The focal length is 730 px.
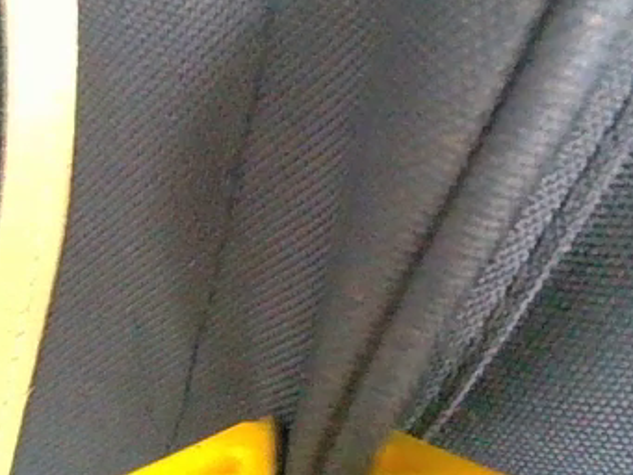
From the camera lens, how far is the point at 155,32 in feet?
0.31

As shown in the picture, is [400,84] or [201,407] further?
[201,407]

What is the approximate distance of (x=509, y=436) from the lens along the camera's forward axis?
0.10 meters

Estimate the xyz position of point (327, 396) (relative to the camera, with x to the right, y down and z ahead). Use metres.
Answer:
(0.001, 0.017, 0.079)

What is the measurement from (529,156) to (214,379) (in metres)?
0.06

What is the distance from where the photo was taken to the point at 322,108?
90 millimetres

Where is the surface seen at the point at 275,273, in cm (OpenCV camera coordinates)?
(-0.6, 0.5, 9.8)

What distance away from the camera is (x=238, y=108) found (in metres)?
0.10

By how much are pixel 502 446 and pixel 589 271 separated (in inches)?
1.04

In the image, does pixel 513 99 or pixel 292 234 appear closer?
pixel 513 99

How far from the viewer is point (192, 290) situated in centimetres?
10.8

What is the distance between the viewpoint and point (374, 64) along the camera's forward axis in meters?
0.08

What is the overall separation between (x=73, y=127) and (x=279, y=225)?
1.35 inches

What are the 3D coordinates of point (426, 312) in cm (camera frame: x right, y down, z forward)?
(1.1, 0.7, 7.4)

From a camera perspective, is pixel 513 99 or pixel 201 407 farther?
pixel 201 407

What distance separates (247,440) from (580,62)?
0.05 m

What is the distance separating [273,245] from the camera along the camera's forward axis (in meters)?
0.10

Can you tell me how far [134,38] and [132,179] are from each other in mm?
20

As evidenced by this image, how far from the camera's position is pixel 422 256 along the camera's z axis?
7.4 centimetres

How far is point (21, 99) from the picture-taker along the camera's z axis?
0.336ft
